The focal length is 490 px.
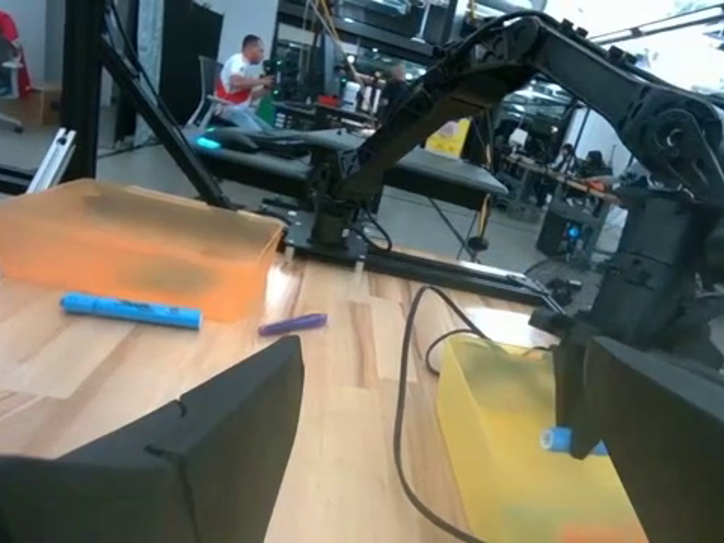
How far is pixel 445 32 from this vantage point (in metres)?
1.01

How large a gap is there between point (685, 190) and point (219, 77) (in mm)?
5136

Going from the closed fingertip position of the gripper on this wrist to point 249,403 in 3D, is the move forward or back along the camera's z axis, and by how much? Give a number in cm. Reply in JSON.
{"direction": "back", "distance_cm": 3.2}

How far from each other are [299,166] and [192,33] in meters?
4.78

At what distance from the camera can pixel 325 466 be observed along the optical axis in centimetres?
34.9

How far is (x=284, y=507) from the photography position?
1.013 ft

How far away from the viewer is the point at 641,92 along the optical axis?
36.0 centimetres

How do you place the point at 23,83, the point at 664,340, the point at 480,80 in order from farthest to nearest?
the point at 23,83 > the point at 480,80 > the point at 664,340

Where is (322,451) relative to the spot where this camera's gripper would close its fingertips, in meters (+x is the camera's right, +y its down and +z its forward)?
(-0.048, 0.114, 0.255)

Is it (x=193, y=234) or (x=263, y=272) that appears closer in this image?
(x=263, y=272)

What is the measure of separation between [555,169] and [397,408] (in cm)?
495.8

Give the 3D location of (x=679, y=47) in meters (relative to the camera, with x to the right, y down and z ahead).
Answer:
(2.918, -2.062, 4.238)

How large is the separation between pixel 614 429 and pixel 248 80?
16.465 ft

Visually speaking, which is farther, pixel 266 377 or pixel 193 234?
pixel 193 234

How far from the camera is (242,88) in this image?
15.379 ft

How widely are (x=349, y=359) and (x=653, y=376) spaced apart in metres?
0.43

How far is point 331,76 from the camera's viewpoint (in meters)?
3.98

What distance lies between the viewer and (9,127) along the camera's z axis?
4.88 meters

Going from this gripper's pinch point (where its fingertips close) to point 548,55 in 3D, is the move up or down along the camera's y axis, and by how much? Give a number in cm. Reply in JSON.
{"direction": "up", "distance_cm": 21.9}

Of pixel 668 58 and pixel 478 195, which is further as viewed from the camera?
pixel 668 58

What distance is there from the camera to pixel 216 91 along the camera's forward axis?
4.91 m

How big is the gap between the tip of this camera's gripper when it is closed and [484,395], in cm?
38.0

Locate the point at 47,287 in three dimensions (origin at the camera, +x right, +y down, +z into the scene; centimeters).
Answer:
(-30.7, 1.6, 50.0)

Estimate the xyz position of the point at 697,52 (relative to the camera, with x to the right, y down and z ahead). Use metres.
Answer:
(3.075, -2.014, 4.209)

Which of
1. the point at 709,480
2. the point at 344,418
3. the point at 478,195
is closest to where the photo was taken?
the point at 709,480

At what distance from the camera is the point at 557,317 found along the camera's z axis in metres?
0.42
